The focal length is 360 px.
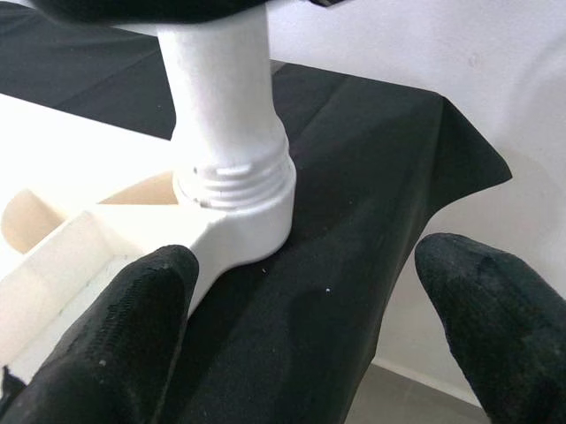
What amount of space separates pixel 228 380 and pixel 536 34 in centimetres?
45.2

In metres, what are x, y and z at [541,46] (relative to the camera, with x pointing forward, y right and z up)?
(0.389, 0.278, 0.179)

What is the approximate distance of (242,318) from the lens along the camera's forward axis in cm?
20.3

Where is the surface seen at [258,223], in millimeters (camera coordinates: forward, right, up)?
(206, -15, -7)

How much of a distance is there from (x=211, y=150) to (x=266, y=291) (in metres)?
0.09

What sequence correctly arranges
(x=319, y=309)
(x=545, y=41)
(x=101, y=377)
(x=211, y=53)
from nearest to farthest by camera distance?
1. (x=101, y=377)
2. (x=211, y=53)
3. (x=319, y=309)
4. (x=545, y=41)

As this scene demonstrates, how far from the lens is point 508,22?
0.38 meters

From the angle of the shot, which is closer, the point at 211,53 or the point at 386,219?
the point at 211,53

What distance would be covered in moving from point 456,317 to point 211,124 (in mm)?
135

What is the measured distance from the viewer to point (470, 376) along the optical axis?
0.08 metres

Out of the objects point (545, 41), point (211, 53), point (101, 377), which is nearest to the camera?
point (101, 377)

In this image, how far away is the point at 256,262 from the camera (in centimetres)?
22.9

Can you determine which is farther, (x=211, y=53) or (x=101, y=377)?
(x=211, y=53)

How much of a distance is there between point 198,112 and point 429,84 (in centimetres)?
37.0

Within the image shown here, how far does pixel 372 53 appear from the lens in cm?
44.1

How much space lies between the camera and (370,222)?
0.26 metres

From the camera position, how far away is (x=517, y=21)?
380 millimetres

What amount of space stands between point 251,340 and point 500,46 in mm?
415

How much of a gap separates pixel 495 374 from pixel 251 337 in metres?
0.14

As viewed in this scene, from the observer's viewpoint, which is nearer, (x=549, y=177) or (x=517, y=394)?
(x=517, y=394)

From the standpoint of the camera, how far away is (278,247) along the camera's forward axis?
0.23 meters

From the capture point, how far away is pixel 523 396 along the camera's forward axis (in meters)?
0.06

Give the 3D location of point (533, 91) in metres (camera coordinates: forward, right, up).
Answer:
(0.418, 0.290, 0.141)
